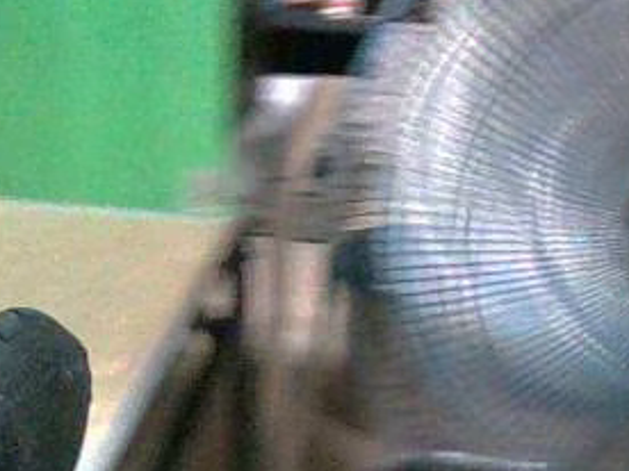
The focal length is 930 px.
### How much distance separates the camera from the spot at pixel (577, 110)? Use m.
0.472 metres.

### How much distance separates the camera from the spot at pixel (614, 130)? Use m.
0.466 metres.

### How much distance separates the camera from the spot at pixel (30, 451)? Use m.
0.080 metres.

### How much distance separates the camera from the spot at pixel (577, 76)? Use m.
0.471 metres.

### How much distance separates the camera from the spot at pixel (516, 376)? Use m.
0.496 metres.

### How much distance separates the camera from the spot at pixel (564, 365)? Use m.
0.487 metres.

